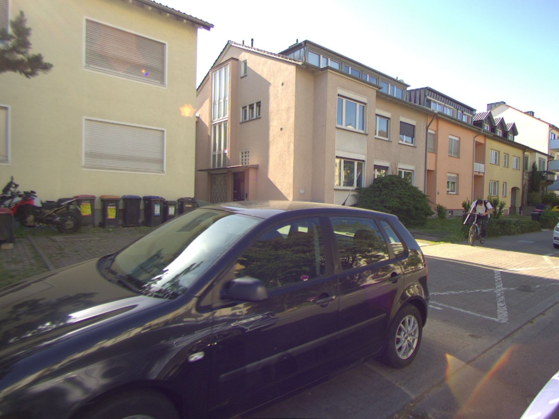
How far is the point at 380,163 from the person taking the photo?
21.9 meters

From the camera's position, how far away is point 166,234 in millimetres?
2734

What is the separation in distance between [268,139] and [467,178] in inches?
792

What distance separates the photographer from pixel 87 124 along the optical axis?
1161 cm

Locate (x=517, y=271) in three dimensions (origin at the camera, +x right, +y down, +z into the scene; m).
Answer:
(5.34, 1.34, 7.68)

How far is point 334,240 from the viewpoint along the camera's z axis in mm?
4145

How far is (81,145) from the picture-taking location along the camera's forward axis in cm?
1147

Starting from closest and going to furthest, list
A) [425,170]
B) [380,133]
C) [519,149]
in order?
[380,133] → [425,170] → [519,149]

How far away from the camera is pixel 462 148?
29.1 metres

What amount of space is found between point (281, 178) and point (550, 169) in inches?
1558

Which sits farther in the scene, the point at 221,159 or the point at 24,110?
the point at 221,159

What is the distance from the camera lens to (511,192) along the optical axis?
121 feet

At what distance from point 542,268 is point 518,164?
37365mm

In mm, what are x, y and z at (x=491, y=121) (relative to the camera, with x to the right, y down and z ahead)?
(21471, -8573, 34666)

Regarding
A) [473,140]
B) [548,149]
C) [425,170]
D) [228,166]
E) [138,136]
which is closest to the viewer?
[138,136]

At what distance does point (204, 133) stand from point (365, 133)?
38.1ft

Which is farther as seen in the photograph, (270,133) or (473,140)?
(473,140)

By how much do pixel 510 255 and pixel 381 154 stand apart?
13015 mm

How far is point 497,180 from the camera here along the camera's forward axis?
34.8 metres

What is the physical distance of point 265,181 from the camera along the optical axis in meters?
19.1

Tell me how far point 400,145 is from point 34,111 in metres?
20.1

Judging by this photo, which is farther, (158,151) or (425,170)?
(425,170)

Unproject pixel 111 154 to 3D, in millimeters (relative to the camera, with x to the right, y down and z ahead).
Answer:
(-5825, -1851, 12119)
